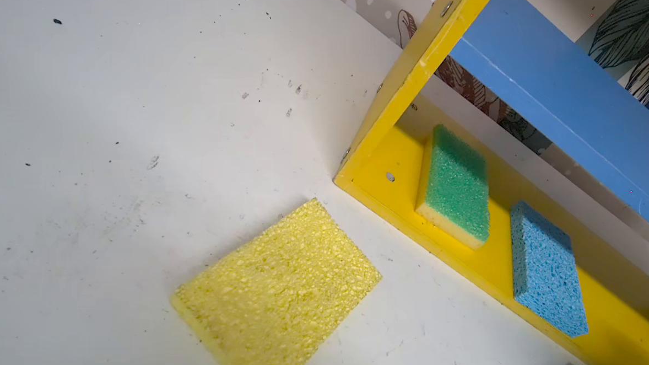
Q: Suppose someone rolled the yellow sponge at (266, 304) directly at the blue sponge at (545, 265). Would it head toward the left or right of the photo?
A: right
Q: True or false: from the camera, it is false that the blue sponge at (545, 265) is left of the yellow sponge at (266, 304)?
A: true
Q: Adding atmospheric haze in post, where far objects fade toward gray, which of the green-topped sponge at (453, 182) or the yellow sponge at (266, 304) would fade more toward gray?
A: the green-topped sponge
